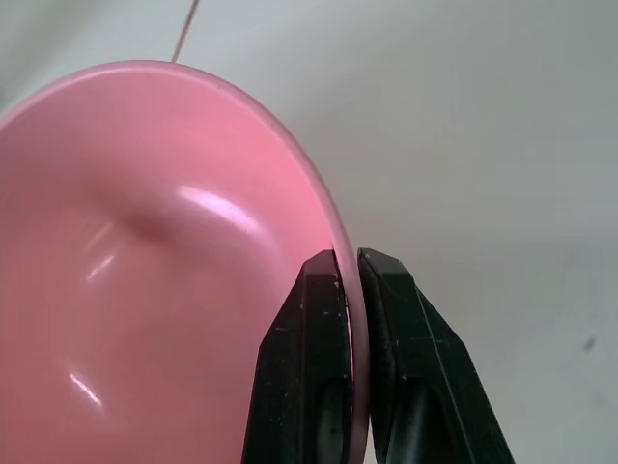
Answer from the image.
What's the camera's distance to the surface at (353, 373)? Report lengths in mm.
About 69 mm.
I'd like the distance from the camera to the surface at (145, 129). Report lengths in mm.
About 112 mm.
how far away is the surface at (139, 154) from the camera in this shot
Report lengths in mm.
About 120 mm.
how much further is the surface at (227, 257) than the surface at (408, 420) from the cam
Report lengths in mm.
About 68 mm.
